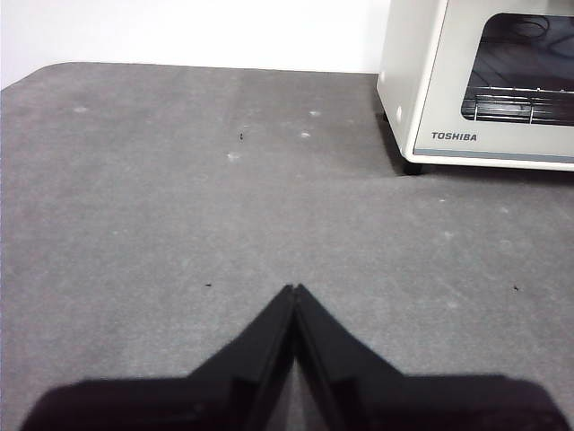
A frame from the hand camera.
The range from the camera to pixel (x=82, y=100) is 0.54 metres.
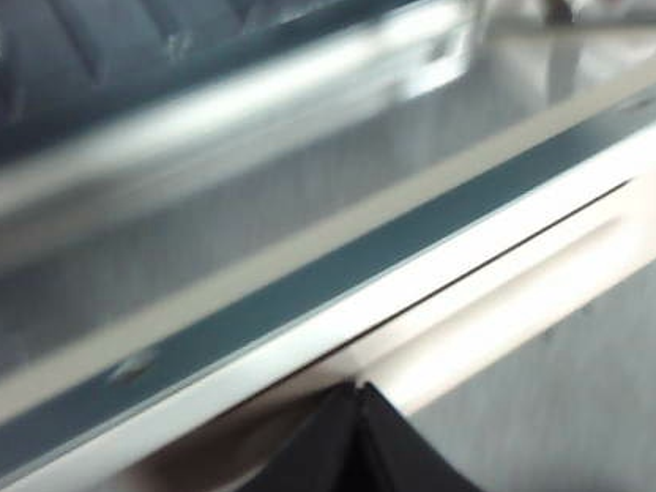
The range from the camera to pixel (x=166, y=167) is 0.27 metres.
